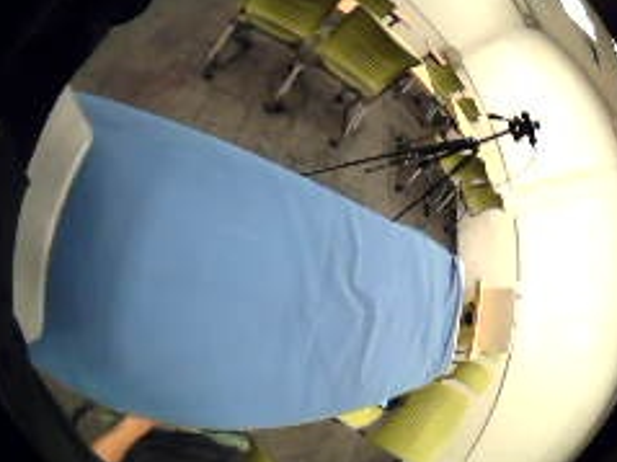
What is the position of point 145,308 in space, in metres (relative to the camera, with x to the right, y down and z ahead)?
(-0.197, 0.089, 0.177)

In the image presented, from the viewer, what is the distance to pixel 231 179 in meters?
0.268

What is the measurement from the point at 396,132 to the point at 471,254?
175.0 centimetres

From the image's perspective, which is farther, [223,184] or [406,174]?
[406,174]

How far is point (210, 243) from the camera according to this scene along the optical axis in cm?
23.7

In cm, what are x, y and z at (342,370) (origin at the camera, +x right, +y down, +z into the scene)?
(6.5, 26.1, 30.8)

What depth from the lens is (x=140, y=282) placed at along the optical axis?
0.180m

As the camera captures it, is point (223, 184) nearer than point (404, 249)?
Yes

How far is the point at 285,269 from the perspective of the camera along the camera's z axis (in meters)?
0.289

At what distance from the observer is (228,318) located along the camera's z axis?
0.230 meters

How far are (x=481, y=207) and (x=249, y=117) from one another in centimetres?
238.7

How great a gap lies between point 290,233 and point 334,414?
0.371 metres

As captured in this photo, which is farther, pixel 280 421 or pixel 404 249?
pixel 404 249

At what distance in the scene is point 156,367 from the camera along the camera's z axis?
164mm

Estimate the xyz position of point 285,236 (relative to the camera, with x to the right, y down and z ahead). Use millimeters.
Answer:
(-36, 8, 298)

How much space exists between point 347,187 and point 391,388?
1.256 metres

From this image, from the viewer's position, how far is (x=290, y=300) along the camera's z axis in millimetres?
284

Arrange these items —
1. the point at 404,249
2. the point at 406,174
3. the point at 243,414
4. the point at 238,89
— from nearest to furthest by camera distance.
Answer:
the point at 243,414
the point at 404,249
the point at 238,89
the point at 406,174

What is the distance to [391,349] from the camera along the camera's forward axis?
1.249 feet

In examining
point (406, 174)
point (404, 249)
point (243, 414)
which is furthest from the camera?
point (406, 174)

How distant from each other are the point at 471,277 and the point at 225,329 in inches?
109.05

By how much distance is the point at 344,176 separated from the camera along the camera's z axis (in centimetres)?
141.1

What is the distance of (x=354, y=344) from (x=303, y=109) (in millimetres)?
1461
